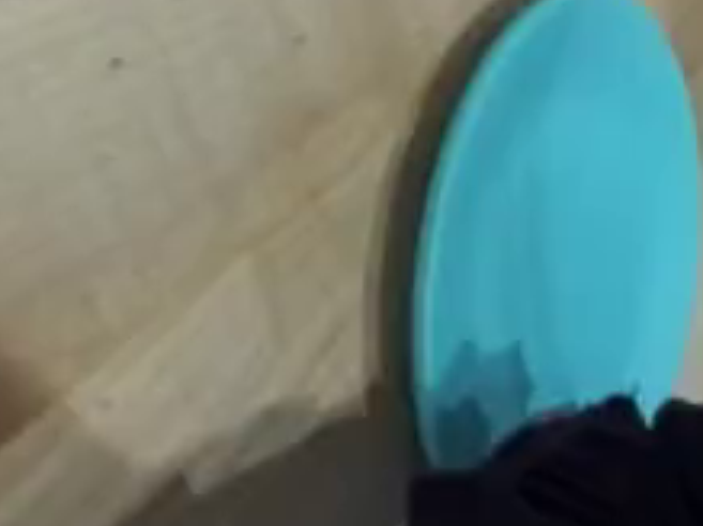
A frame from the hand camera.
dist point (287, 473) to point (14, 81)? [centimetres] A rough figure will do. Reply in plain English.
The segment joining point (287, 473) and point (14, 81) has a length of 7 centimetres.
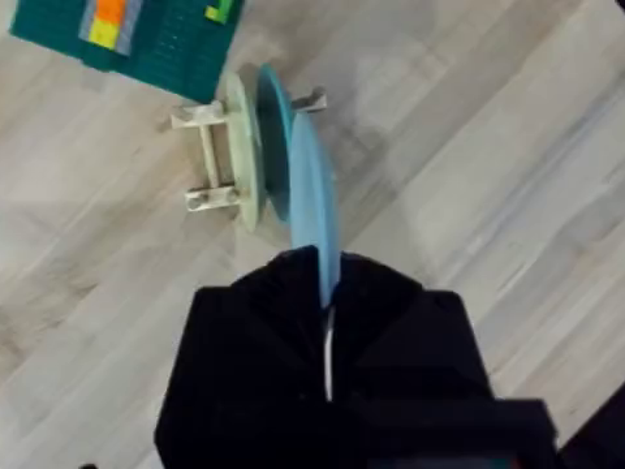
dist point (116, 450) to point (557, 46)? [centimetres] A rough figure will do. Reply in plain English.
The segment joining point (116, 450) and point (557, 46) has a length of 54 centimetres.
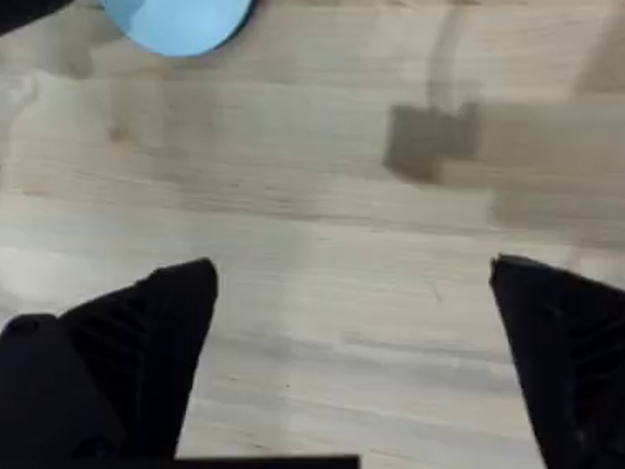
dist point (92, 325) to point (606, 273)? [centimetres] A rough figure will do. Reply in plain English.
The segment joining point (92, 325) and point (606, 273) has a length of 30 centimetres.
